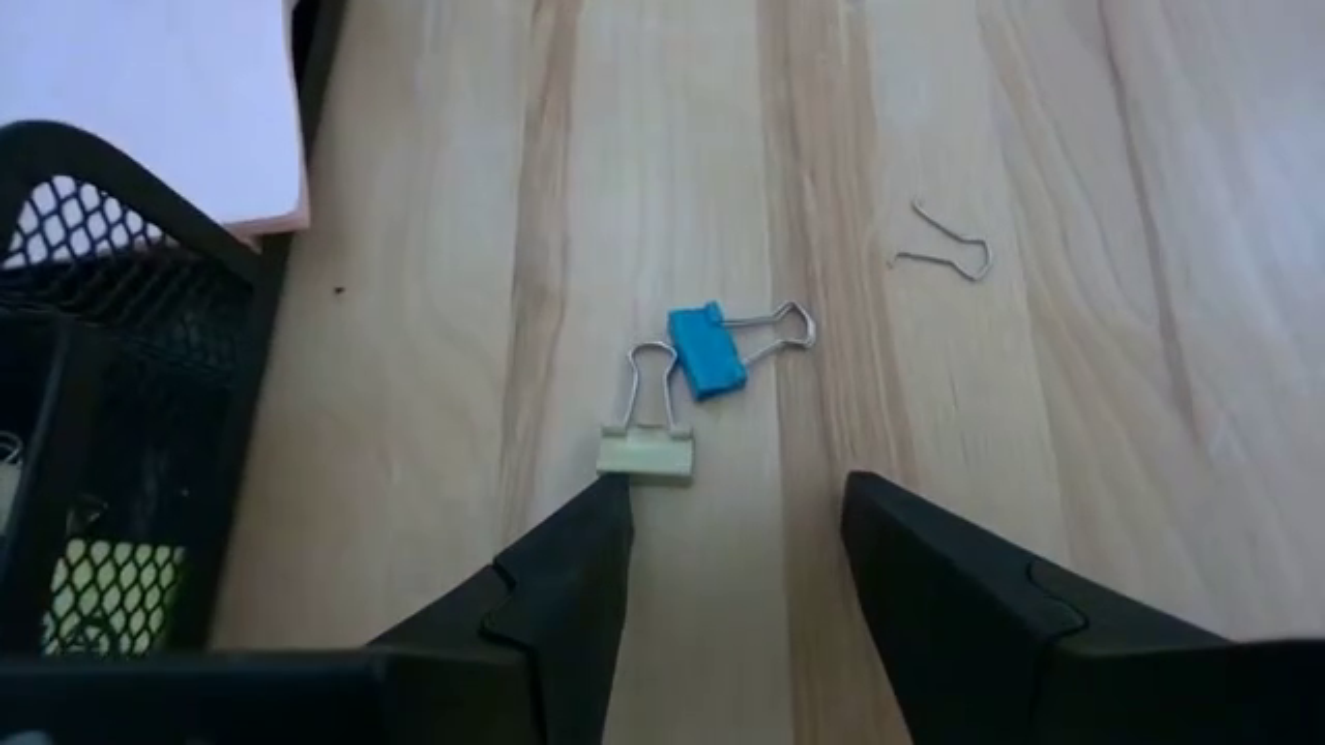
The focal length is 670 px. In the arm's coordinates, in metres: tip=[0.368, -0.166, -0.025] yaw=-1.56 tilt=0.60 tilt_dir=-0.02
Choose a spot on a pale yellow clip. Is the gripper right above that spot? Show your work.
Pale yellow clip: at (646, 456)
Going straight down, the gripper lands at: (728, 499)
Error right in the image ≈ -0.013 m
Error up in the image ≈ 0.006 m
Image right, in the arm's axes = (cos(yaw), sin(yaw)) = (cos(-1.56), sin(-1.56)) = (0.011, -1.000)
Image up, in the arm's axes = (-sin(yaw), cos(yaw)) = (1.000, 0.011)
Move = error right · image right + error up · image up = -0.013 · (0.011, -1.000) + 0.006 · (1.000, 0.011) = (0.006, 0.013) m
New position = tip + move = (0.368, -0.166) + (0.006, 0.013) = (0.374, -0.153) m
Distance to move = √(0.006² + 0.013²) = 0.014 m
Lined up (within 0.02 m)? 0.014 < 0.02, so yes
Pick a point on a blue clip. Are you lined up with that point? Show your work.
Blue clip: at (707, 346)
Going straight down, the gripper lands at: (728, 499)
Error right in the image ≈ -0.003 m
Error up in the image ≈ 0.025 m
Image right, in the arm's axes = (cos(yaw), sin(yaw)) = (cos(-1.56), sin(-1.56)) = (0.011, -1.000)
Image up, in the arm's axes = (-sin(yaw), cos(yaw)) = (1.000, 0.011)
Move = error right · image right + error up · image up = -0.003 · (0.011, -1.000) + 0.025 · (1.000, 0.011) = (0.025, 0.003) m
New position = tip + move = (0.368, -0.166) + (0.025, 0.003) = (0.393, -0.163) m
Distance to move = √(0.025² + 0.003²) = 0.025 m
Lined up (within 0.02 m)? 0.025 ≥ 0.02, so no
